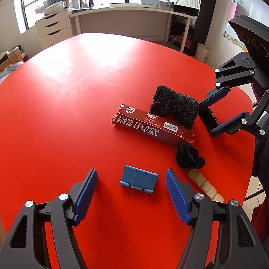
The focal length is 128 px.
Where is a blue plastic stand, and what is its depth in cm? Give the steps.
Position in the image: (138, 179)
Edge pixels: (121, 174), (155, 184)
Size in the image = sqrt((155 - 121)^2 + (184 - 174)^2) = 35 px
Real size: about 3.2 cm
Distance = focal length * real size / size in the image = 128 * 3.2 / 35 = 11.7 cm
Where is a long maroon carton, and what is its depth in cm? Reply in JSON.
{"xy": [149, 128], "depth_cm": 13.8}
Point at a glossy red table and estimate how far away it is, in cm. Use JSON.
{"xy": [58, 107], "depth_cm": 16.9}
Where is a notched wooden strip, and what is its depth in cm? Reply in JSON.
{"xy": [205, 184], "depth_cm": 11.3}
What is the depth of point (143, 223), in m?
0.100
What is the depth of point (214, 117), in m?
0.149
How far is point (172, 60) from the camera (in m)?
0.248
